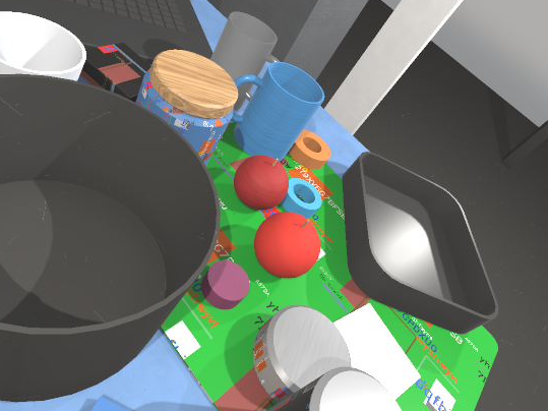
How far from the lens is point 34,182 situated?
0.359 metres

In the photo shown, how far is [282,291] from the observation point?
424mm

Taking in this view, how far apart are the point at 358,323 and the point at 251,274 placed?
12.9 centimetres

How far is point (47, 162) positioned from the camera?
1.150 ft

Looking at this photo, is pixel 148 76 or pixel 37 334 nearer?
pixel 37 334

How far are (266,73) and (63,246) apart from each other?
0.993ft

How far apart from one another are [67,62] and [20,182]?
12.7cm

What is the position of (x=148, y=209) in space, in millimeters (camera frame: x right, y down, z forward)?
(-117, 3, 376)

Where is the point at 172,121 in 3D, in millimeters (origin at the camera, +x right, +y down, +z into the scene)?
(-84, -69, 333)

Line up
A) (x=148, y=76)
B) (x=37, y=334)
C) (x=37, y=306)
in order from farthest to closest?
(x=148, y=76) → (x=37, y=306) → (x=37, y=334)

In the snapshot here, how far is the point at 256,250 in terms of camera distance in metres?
0.411

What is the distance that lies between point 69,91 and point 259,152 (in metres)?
0.270

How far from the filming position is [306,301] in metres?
0.432

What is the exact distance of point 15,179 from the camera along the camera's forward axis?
349 mm

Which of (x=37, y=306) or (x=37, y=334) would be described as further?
(x=37, y=306)

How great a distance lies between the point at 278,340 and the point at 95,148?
22.8cm

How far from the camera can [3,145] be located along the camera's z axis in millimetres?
314

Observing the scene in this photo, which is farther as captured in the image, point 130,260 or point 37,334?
point 130,260

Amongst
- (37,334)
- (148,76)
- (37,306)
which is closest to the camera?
(37,334)

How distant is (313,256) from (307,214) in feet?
0.364

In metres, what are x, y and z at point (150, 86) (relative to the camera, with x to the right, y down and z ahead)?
(-0.103, -0.099, 0.334)

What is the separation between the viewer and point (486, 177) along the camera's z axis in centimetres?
261.3

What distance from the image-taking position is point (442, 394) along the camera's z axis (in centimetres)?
44.3
